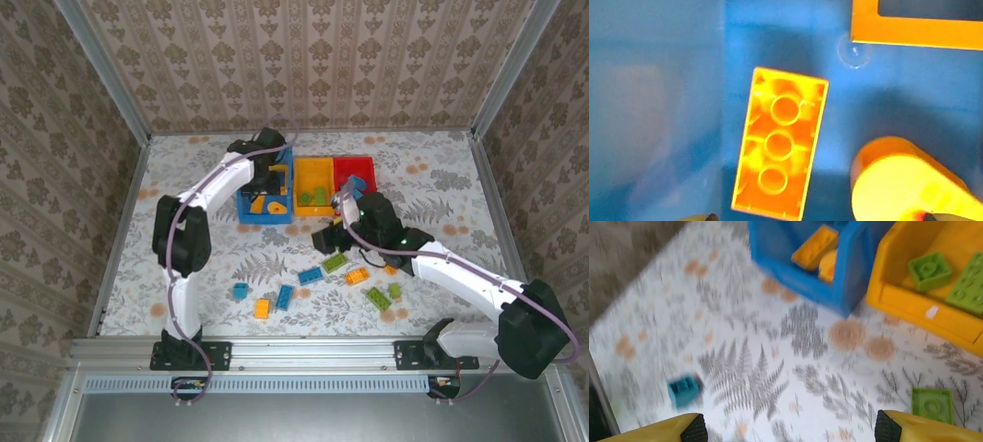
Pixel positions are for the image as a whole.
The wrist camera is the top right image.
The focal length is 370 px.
Width of the orange brick seen at 779,143 please. [cm] Just the number.
3.1
real length of the orange brick seen at 779,143? [cm] Just the number.
6.5
In this picture, how far from the camera is the orange brick seen at 779,143? [cm] Just the number.
16.1
